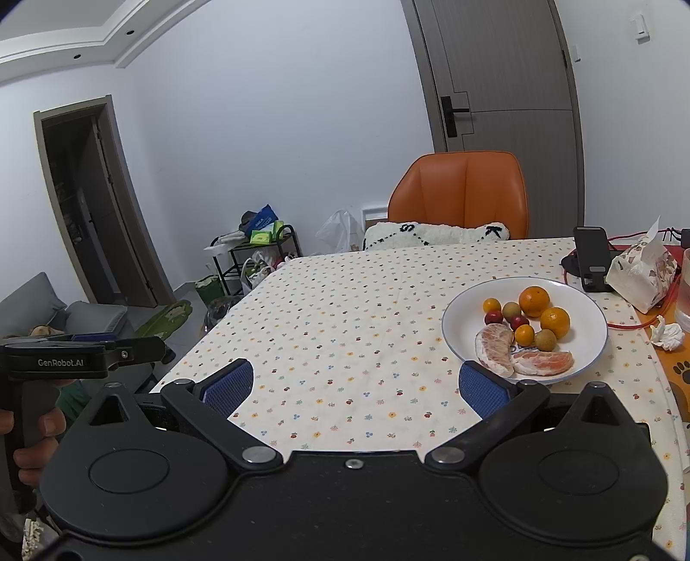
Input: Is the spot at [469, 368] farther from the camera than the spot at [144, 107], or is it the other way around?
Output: The spot at [144, 107]
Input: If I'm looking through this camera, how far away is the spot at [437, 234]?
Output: Approximately 0.9 m
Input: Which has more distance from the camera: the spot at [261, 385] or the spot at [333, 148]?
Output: The spot at [333, 148]
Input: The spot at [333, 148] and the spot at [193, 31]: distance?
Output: Approximately 1.5 m
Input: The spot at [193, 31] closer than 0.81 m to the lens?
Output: No
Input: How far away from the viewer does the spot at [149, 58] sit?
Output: Approximately 1.7 m
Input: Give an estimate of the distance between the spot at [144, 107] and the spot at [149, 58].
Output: Approximately 0.4 m
